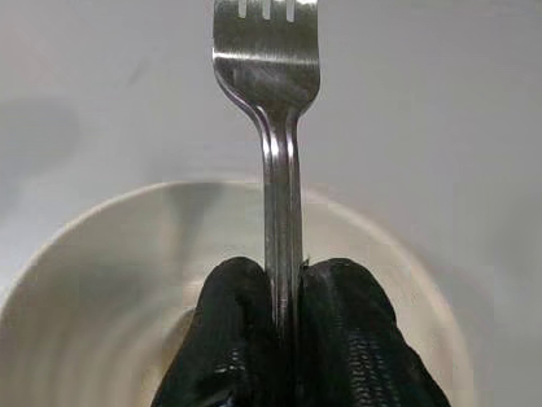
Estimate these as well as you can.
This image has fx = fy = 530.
Prompt: Looking at this photo, what's the depth of the spot at (258,77)?
A) 1 centimetre B) 3 centimetres C) 6 centimetres D) 12 centimetres
Response: D

Prompt: Looking at this photo, what's the depth of the silver metal fork @ (267,12)?
A) 24 centimetres B) 6 centimetres C) 3 centimetres D) 12 centimetres
Response: D

Prompt: Looking at this photo, what's the depth of the spot at (92,287)?
A) 41 centimetres B) 10 centimetres C) 20 centimetres
Response: C

Prompt: Looking at this photo, what's the depth of the spot at (174,255)?
A) 22 centimetres B) 78 centimetres C) 12 centimetres D) 42 centimetres
Response: A

